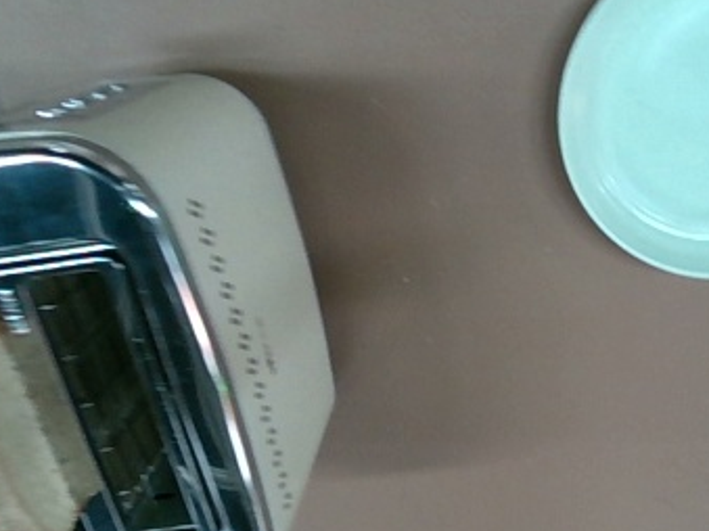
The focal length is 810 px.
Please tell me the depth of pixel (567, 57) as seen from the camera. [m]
About 0.456 meters
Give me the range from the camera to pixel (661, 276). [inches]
About 19.6 inches
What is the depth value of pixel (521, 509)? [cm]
About 58.0 centimeters
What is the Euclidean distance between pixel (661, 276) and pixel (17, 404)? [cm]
About 36.6 centimeters
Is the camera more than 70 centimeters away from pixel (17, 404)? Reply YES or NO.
NO
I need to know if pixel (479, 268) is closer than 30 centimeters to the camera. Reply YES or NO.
NO
